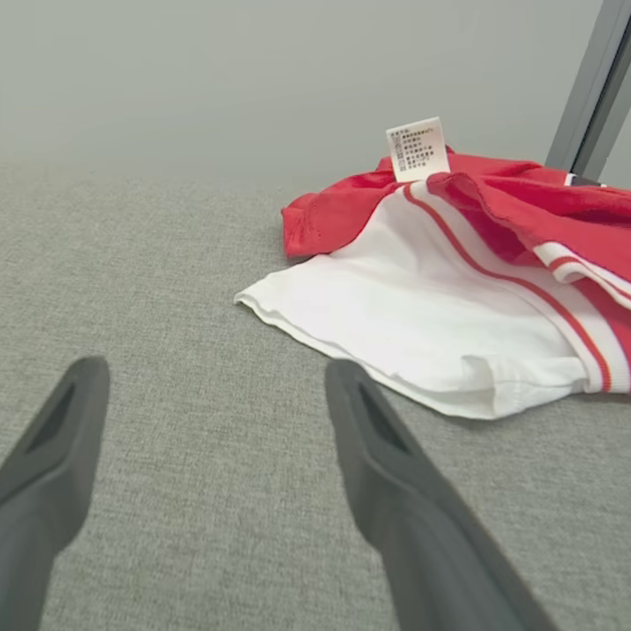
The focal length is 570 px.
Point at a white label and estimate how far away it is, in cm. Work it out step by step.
Location: (418, 147)
Endpoints: (390, 156), (444, 144)
Apparent size = √((444 − 390)² + (156 − 144)²) = 55 px
Real size ≈ 2.7 cm
Distance from the camera = focal length × real size ÷ apparent size = 570 × 2.7 ÷ 55 = 28.0 cm
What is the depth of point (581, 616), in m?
0.15
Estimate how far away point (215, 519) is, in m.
0.17
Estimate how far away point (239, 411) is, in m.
0.21
